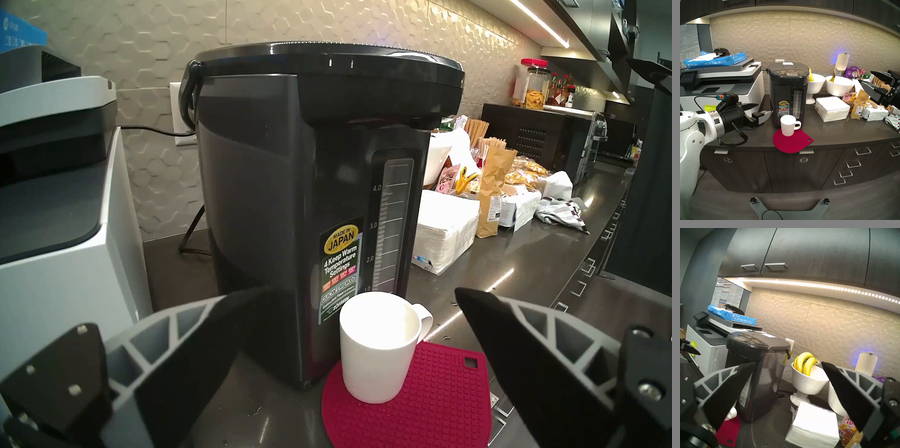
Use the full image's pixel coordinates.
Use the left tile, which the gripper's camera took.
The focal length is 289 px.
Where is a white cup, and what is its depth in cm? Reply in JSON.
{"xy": [377, 351], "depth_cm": 24.8}
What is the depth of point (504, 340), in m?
0.081
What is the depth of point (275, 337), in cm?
28.2
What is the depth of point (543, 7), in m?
0.840
